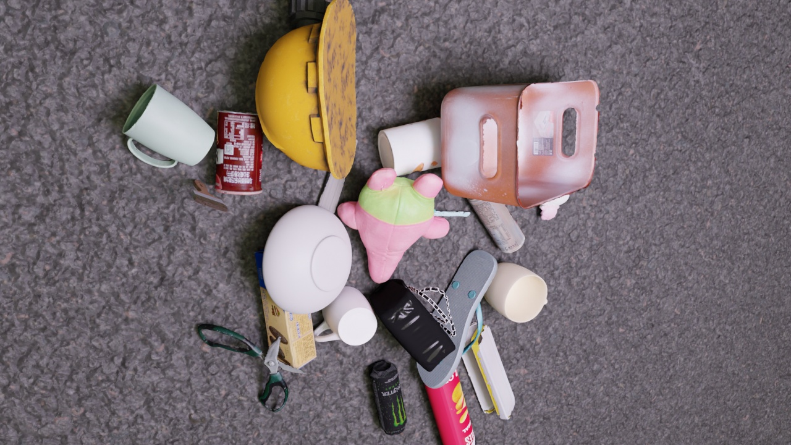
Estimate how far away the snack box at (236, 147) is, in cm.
85.7
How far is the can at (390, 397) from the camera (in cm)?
105.8
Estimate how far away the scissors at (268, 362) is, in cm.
94.6
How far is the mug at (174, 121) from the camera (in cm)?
81.9
